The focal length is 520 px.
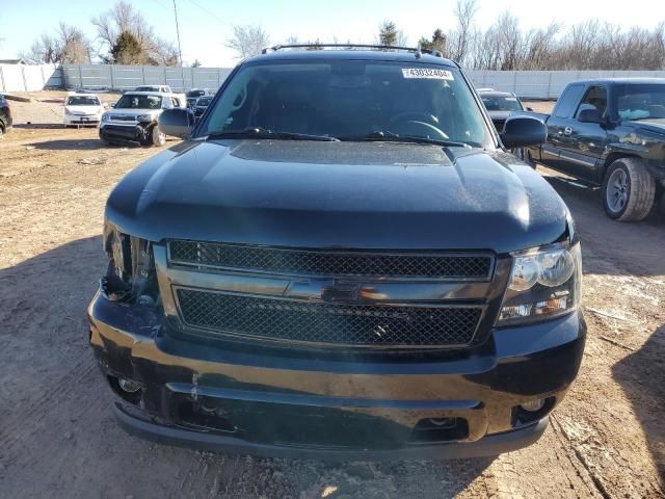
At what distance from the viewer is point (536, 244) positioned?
6.19 feet

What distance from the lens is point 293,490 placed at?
89.9 inches

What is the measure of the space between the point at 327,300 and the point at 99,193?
8.02 metres

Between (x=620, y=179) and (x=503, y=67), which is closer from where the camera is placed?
(x=620, y=179)

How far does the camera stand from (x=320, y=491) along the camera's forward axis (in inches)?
89.5

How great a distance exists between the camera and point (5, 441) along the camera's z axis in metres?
2.58

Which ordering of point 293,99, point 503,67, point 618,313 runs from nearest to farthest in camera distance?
point 293,99 → point 618,313 → point 503,67

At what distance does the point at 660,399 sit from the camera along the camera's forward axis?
9.84 ft

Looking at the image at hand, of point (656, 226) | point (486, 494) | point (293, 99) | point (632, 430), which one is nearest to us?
point (486, 494)

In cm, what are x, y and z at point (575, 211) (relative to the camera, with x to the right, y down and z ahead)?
(367, -57, 789)

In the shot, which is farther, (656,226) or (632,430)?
(656,226)

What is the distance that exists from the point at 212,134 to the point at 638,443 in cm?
285

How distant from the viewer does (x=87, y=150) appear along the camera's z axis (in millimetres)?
15938

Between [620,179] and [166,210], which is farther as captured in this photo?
[620,179]

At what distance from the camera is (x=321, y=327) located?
1856mm

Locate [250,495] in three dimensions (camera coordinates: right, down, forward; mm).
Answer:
(-352, 1060, 2254)

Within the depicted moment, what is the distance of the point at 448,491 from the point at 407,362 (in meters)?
0.84

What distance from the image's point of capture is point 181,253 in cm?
188

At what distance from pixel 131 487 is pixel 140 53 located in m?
69.3

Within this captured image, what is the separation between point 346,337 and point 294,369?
0.71 feet

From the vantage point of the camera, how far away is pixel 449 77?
350 centimetres

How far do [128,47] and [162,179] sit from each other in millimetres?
66325

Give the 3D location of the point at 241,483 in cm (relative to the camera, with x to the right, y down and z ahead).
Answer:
(-40, 104, 232)
